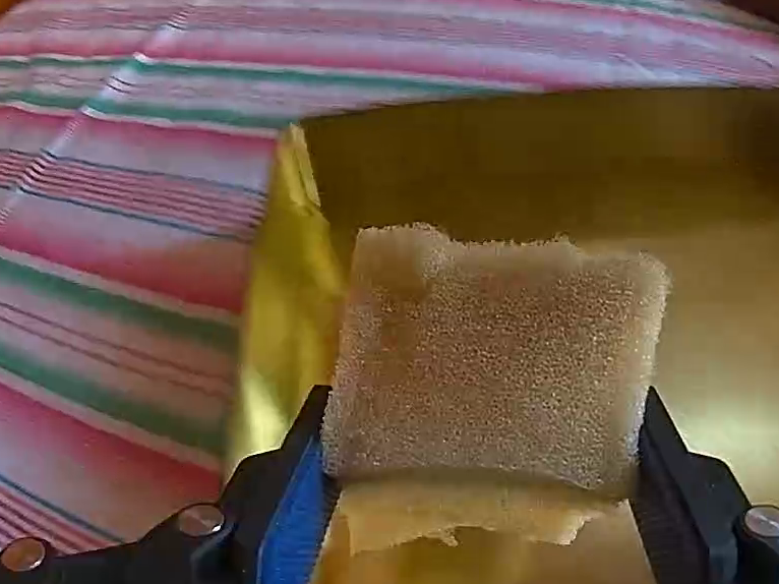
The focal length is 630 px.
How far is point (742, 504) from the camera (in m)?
0.081
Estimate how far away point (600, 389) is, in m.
0.101
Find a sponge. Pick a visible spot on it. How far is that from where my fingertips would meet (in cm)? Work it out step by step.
Where the fingertips would meet: at (480, 395), depth ≈ 13.1 cm
Sponge: at (481, 359), depth ≈ 10.3 cm
Forward = object depth - fingertip depth = 10.3 - 13.1 = -2.8 cm
Right of the fingertips ≈ 0.0 cm
Down from the fingertips ≈ -1.4 cm
Total distance = sqrt(forward^2 + right^2 + down^2) = sqrt((-2.8)^2 + 0.0^2 + (-1.4)^2) = 3.1 cm
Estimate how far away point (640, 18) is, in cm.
41.3
